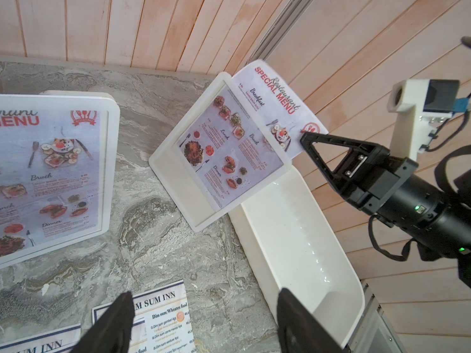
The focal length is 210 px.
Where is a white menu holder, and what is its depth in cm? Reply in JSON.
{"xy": [169, 170], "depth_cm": 39.4}
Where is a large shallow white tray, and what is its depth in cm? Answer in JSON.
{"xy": [301, 247], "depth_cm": 53.6}
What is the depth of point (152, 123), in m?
0.468
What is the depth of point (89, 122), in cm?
19.0
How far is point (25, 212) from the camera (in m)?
0.222
